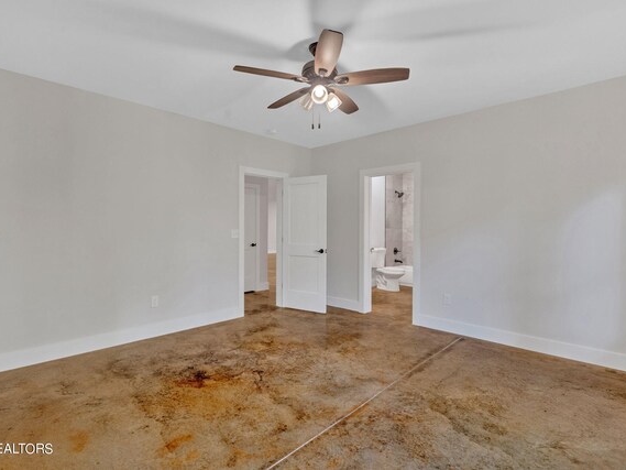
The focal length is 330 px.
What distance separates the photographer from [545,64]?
9.08ft

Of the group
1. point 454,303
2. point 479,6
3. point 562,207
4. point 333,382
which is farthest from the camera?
point 454,303

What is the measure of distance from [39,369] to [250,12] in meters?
3.40

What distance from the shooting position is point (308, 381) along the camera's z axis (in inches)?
106

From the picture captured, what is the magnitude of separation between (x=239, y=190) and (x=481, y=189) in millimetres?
3059

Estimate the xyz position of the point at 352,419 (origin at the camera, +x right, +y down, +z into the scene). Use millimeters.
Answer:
(258, 1217, 2157)

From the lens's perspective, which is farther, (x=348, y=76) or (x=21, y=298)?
(x=21, y=298)

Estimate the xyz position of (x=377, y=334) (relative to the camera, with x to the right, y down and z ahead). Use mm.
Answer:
(770, 1182, 3920)

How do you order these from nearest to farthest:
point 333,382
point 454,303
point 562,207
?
point 333,382, point 562,207, point 454,303

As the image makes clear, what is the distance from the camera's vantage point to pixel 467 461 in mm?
1792

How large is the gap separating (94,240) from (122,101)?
1.52 meters

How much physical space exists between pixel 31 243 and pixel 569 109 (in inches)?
207

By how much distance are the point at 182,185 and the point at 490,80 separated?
3.47m

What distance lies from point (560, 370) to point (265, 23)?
3.74 meters

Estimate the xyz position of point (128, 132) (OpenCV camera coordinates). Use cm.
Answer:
(-203, -112, 353)

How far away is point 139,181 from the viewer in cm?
362

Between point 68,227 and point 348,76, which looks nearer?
point 348,76

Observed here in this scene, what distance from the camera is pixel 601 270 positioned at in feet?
10.2

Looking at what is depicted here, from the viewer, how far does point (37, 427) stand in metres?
2.02

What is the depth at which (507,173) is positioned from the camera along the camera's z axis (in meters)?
3.63

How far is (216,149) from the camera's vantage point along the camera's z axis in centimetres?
430

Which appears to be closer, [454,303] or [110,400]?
[110,400]

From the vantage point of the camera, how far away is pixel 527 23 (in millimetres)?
2215
